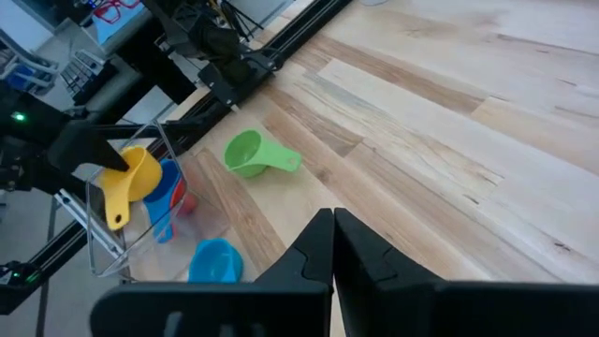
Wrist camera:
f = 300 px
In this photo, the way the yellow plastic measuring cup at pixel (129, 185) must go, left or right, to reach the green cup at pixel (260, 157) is right.
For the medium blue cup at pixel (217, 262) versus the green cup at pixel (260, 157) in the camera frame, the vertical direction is down.
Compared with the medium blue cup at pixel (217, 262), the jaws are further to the right in the image.
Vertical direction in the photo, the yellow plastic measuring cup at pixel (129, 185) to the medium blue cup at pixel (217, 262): down.
